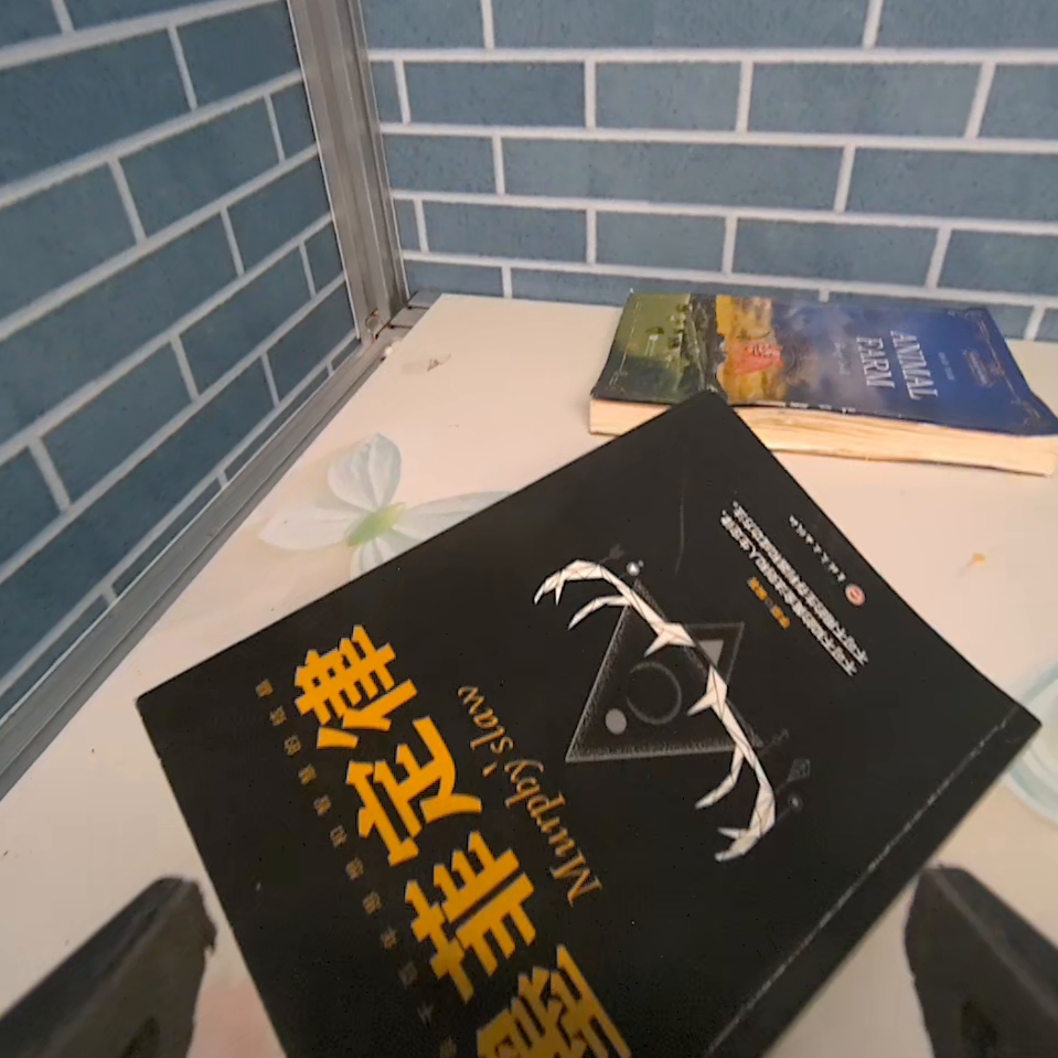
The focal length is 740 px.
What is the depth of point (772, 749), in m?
0.202
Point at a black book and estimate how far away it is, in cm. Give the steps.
Pixel: (570, 782)
Edges: (256, 984), (923, 623)
Apparent span = sqrt((923 - 256)**2 + (984 - 623)**2) = 758 px
Actual span ~ 20.5 cm
Depth = focal length * actual span / apparent span = 740 * 20.5 / 758 = 20.0 cm
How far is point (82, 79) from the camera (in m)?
0.339
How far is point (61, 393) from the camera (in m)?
0.347
